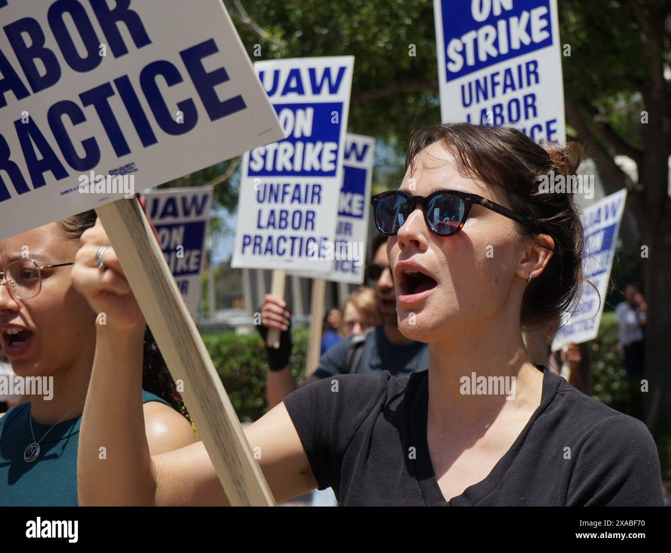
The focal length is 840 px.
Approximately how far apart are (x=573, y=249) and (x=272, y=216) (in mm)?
3145

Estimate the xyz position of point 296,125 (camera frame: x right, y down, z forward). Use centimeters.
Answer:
(-24, -93, 518)

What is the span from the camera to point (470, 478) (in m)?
1.81

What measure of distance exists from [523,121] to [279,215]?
1826 mm

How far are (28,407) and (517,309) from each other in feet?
4.71

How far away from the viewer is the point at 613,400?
10.6m

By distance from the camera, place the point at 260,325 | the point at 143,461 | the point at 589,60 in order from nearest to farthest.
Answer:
the point at 143,461, the point at 260,325, the point at 589,60

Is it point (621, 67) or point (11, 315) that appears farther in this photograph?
point (621, 67)

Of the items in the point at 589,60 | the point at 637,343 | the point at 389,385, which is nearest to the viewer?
the point at 389,385

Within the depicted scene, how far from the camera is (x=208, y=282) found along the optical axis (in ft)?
117

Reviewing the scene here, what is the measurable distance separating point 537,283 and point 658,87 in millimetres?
7235

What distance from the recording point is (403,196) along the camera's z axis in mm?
2031

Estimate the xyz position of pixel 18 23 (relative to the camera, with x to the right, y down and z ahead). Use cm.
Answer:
(-60, -48, 158)

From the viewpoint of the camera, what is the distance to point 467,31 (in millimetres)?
3998

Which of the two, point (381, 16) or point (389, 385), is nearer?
point (389, 385)

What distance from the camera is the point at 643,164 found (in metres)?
8.96

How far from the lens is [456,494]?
5.89 feet

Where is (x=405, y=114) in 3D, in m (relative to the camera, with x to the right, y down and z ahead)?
(0.97, -2.25, 11.64)

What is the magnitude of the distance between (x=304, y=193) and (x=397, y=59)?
4.89 m

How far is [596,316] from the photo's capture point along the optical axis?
4.70 m

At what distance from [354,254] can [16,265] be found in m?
4.78

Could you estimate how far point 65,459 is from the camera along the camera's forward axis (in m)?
2.14

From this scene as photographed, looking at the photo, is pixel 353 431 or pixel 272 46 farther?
pixel 272 46
